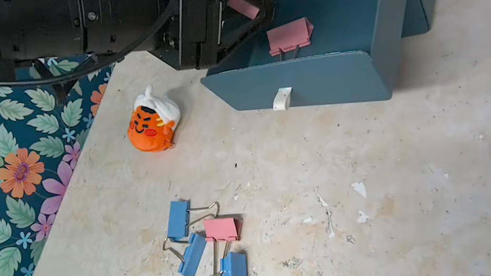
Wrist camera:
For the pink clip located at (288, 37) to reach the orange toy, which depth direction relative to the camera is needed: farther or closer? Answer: farther
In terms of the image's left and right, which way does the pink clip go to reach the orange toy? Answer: left
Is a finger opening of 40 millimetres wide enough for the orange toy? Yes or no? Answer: no
